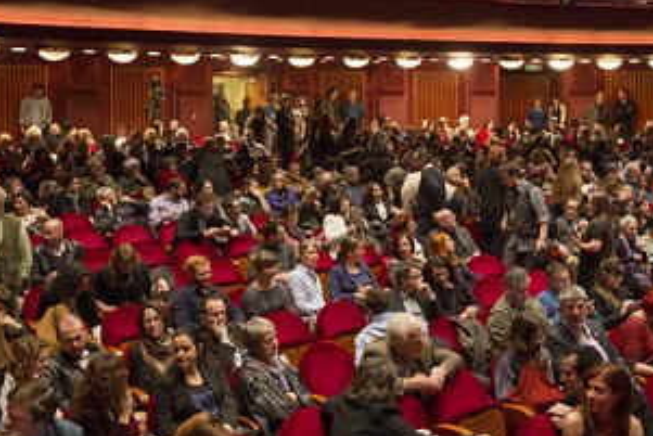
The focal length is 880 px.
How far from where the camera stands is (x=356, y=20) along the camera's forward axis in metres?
11.7

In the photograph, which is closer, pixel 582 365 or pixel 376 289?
pixel 582 365

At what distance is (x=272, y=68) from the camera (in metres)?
19.3

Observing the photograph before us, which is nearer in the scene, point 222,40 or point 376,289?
point 376,289

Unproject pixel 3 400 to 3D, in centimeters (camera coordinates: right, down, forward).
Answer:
(-139, 78, 398)

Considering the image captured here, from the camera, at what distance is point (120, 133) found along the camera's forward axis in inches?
584

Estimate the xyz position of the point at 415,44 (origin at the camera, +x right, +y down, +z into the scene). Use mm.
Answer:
(1318, -2570, 12838)

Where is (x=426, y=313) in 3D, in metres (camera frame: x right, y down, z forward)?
(0.63, 0.59, 5.61)

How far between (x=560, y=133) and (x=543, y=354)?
12268mm

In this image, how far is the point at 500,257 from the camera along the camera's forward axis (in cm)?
831

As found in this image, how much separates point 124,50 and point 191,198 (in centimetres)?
537

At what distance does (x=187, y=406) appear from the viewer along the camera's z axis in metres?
4.08

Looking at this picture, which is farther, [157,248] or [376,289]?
[157,248]

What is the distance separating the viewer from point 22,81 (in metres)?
16.5

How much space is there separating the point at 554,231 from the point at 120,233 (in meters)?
3.79

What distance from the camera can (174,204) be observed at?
8428 millimetres

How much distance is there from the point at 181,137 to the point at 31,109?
3924mm

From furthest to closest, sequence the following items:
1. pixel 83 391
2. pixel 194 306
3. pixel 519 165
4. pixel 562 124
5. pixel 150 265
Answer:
pixel 562 124, pixel 519 165, pixel 150 265, pixel 194 306, pixel 83 391

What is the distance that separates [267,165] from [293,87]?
354 inches

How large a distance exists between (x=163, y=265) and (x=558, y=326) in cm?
326

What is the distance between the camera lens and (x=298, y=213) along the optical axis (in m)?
8.06

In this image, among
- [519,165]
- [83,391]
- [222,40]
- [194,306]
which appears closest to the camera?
[83,391]

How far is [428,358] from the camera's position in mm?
4437
